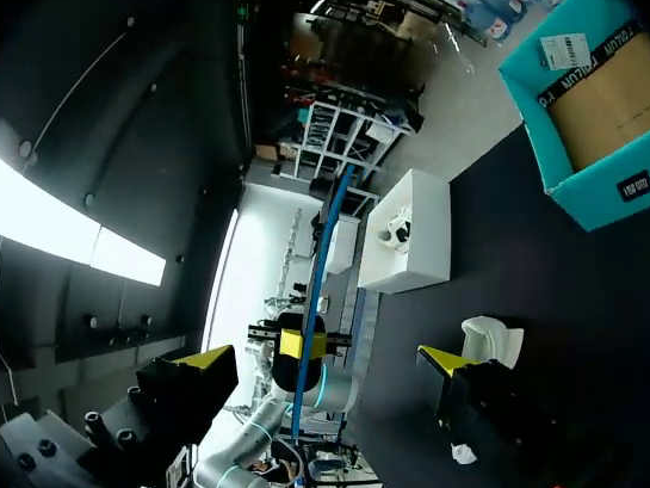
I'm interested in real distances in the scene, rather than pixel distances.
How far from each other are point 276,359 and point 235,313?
4.69 metres

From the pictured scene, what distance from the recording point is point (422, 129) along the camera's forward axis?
2.76 m

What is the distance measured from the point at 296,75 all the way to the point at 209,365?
3627 mm

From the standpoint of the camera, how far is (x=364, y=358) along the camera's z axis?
1.04 m

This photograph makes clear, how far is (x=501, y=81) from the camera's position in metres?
1.31

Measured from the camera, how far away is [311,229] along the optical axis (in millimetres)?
5093

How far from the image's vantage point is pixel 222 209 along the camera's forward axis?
4.95m

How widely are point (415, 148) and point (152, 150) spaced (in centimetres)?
349.5

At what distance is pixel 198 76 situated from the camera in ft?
9.09

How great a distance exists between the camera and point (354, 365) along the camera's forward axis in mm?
1150

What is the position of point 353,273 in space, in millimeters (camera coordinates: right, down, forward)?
(186, 193, 1611)

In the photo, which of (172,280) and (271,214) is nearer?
(172,280)

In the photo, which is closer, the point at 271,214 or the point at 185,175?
the point at 185,175

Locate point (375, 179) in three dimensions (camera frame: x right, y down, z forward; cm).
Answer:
(91.0, -118.4, 442.1)

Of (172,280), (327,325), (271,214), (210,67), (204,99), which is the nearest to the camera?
(327,325)

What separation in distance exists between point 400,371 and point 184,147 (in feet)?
14.10

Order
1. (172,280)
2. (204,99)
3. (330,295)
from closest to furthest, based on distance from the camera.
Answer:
1. (330,295)
2. (204,99)
3. (172,280)

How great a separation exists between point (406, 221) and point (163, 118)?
3496 millimetres

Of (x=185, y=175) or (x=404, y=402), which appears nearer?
(x=404, y=402)

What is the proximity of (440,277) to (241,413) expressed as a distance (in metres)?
1.99

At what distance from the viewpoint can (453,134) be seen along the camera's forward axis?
2041 millimetres

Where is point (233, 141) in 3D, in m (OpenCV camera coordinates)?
(-1.720, -1.950, 4.225)

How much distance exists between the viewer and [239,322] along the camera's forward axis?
449.0 centimetres
